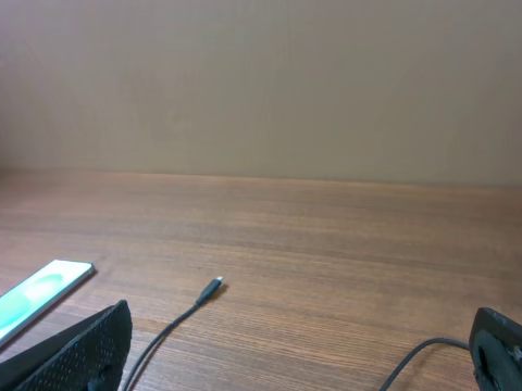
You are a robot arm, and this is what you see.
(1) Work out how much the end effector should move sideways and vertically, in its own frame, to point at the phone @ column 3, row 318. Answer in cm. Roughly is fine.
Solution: left 31 / down 20
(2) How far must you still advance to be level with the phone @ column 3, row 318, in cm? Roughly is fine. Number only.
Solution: 20
